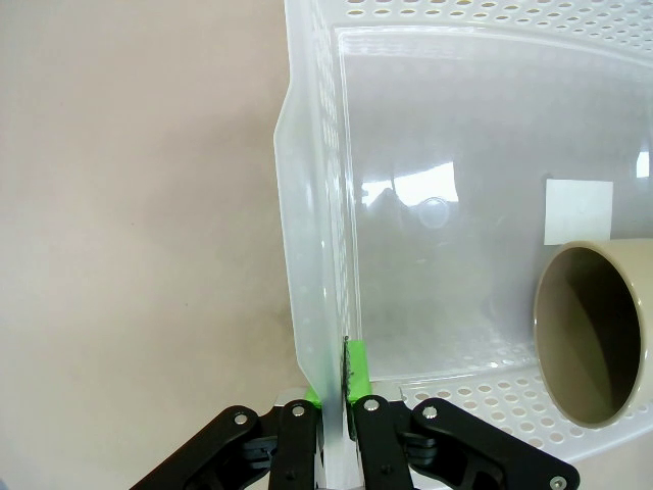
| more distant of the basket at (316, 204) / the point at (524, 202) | The point at (524, 202). |
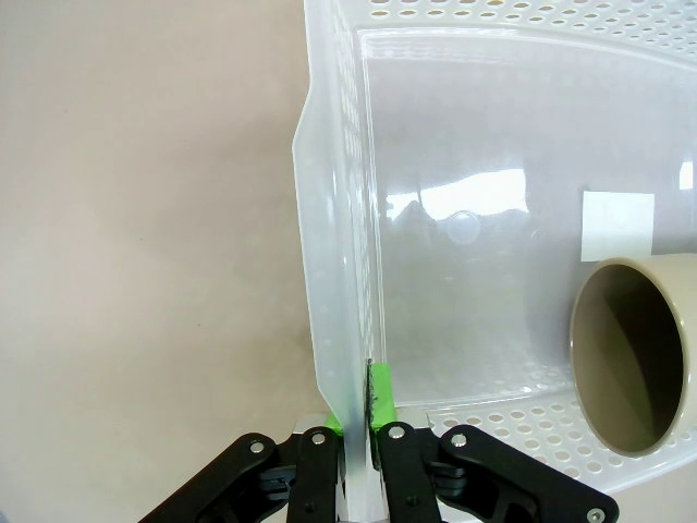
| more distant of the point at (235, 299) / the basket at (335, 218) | The point at (235, 299). |
